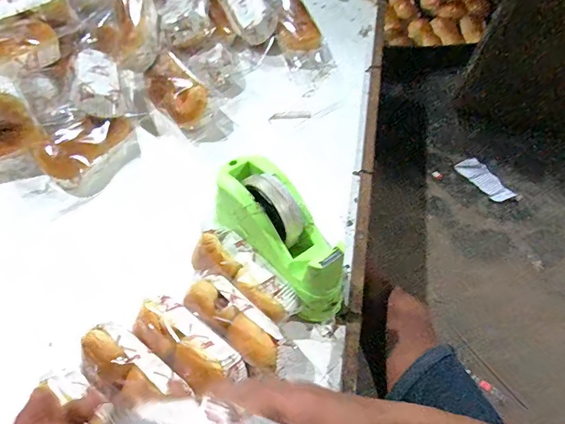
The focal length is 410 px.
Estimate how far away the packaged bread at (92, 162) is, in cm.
57.4
